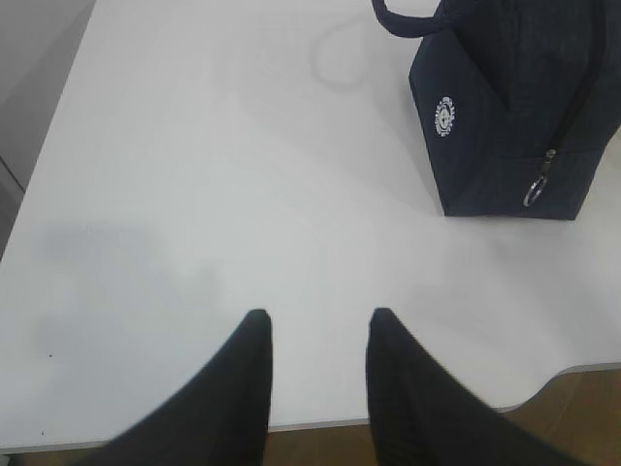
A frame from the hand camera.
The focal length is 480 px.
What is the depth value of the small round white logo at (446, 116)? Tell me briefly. Measured from the camera, the small round white logo at (446, 116) is 41.0 cm away.
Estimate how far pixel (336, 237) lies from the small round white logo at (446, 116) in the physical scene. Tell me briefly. Between the small round white logo at (446, 116) and pixel (336, 237), the distance is 14.1 cm.
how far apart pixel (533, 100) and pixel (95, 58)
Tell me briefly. The estimated distance from pixel (95, 58) to pixel (533, 100) is 48.1 cm.
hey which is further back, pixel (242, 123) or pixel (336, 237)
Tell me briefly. When pixel (242, 123) and pixel (336, 237) are compared by camera distance, the farther is pixel (242, 123).
